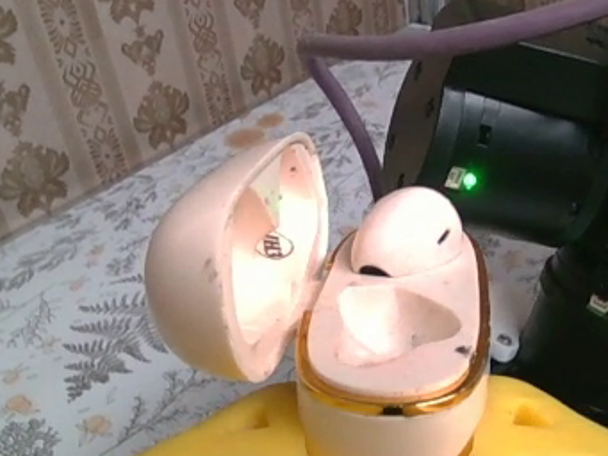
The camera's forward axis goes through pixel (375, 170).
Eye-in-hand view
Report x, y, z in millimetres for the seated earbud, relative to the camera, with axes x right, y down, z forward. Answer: (5, 8, 95)
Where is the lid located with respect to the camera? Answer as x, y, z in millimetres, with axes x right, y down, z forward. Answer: (-15, 14, 69)
